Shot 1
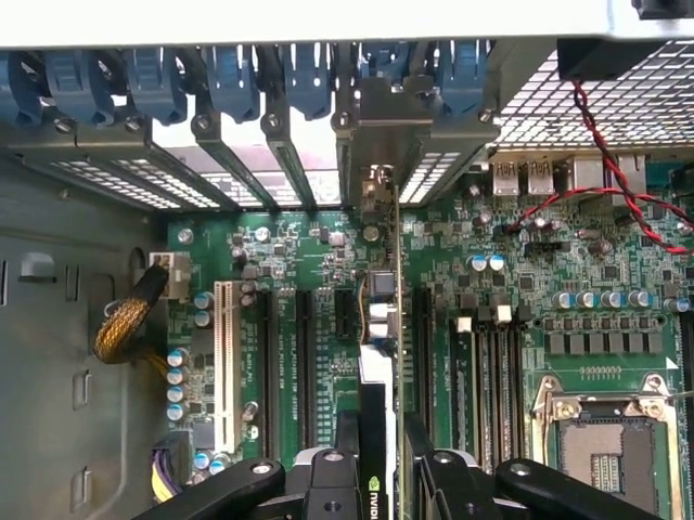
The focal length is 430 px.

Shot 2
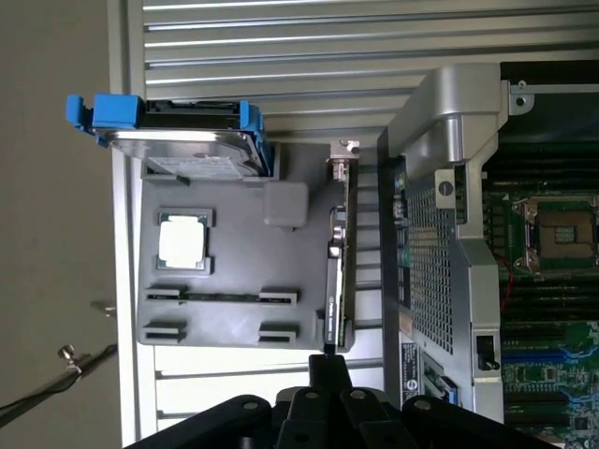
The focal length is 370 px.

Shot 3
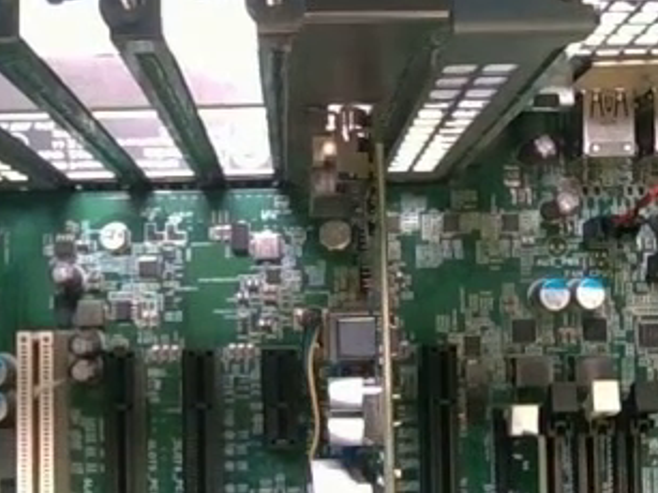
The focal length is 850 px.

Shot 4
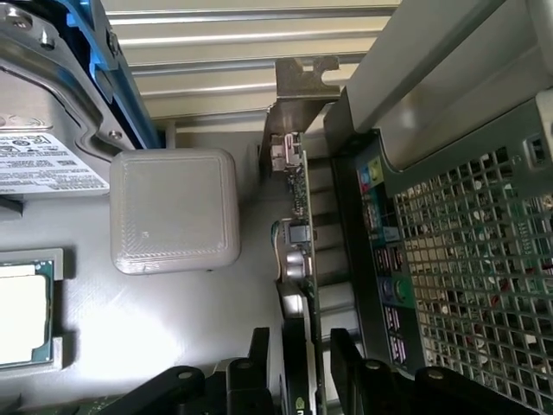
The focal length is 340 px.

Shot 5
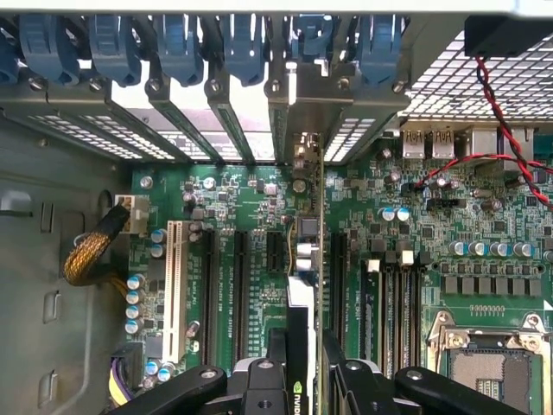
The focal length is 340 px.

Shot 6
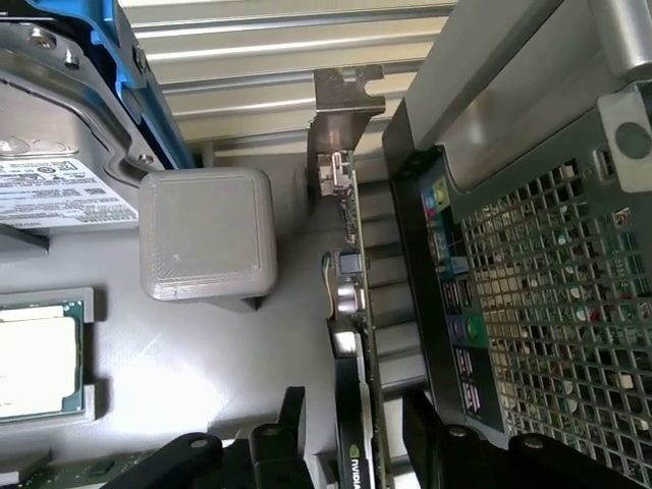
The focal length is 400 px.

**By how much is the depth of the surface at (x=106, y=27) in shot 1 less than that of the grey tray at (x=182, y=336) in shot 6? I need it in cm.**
13.1 centimeters

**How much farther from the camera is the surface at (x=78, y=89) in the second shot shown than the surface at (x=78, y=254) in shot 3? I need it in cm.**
96.9 centimeters

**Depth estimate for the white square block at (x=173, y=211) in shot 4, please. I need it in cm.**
7.5 centimeters

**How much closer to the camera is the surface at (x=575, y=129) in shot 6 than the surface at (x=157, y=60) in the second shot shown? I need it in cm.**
27.3 centimeters

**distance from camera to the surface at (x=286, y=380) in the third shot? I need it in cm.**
21.9 centimeters

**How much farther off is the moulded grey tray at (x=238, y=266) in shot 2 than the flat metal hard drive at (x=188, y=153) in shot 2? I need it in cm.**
10.8 centimeters

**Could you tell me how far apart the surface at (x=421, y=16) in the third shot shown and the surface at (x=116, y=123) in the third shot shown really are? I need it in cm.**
7.7 centimeters

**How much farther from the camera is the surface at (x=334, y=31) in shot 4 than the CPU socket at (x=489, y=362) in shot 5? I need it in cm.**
4.9 centimeters

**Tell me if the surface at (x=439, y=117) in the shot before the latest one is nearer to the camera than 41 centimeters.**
yes

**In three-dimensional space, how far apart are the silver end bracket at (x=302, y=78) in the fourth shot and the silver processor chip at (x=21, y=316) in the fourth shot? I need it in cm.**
18.7 centimeters

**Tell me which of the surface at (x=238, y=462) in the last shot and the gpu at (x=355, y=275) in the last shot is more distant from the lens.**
the gpu at (x=355, y=275) in the last shot

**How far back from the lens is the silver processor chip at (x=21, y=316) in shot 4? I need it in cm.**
17.7 centimeters

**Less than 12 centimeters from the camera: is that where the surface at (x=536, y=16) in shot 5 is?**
yes

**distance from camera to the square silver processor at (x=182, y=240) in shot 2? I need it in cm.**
35.7 centimeters

